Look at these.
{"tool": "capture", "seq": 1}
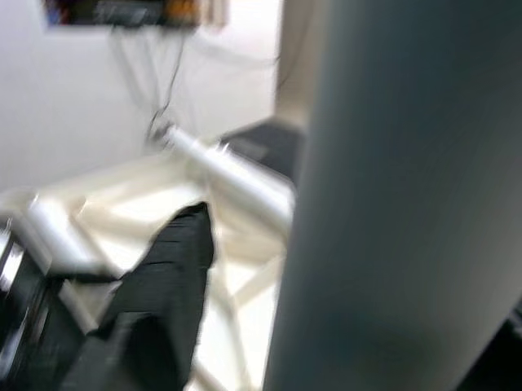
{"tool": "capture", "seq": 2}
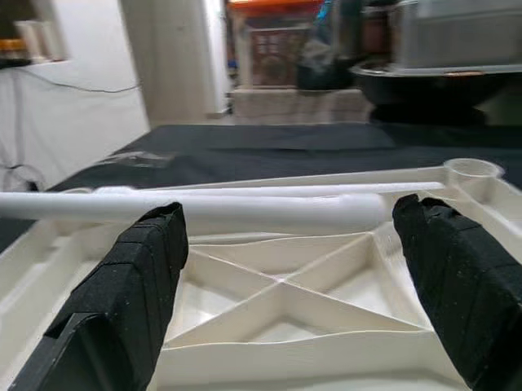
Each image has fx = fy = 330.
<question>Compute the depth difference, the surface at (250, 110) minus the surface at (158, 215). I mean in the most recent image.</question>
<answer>37.8 inches.</answer>
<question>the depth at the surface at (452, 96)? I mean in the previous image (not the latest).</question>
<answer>1.5 inches.</answer>
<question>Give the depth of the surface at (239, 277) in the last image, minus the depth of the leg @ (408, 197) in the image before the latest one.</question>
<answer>6.8 inches.</answer>
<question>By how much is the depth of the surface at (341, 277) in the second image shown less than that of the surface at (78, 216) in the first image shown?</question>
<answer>9.0 inches.</answer>
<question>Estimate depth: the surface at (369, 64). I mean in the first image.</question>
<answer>1.6 inches.</answer>
